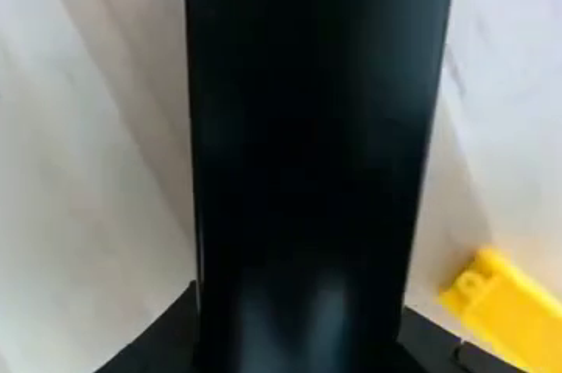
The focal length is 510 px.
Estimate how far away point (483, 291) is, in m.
0.112
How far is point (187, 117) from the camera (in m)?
0.121
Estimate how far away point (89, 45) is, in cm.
11.9
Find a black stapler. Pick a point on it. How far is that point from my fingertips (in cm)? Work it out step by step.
Where the fingertips would meet: at (290, 310), depth ≈ 10.9 cm
Black stapler: at (319, 177), depth ≈ 6.2 cm
Forward = object depth − fingertip depth = 6.2 − 10.9 = -4.7 cm
Right of the fingertips ≈ -0.1 cm
Down from the fingertips ≈ -2.4 cm
Distance = √(forward² + right² + down²) = √((-4.7)² + (-0.1)² + (-2.4)²) = 5.3 cm
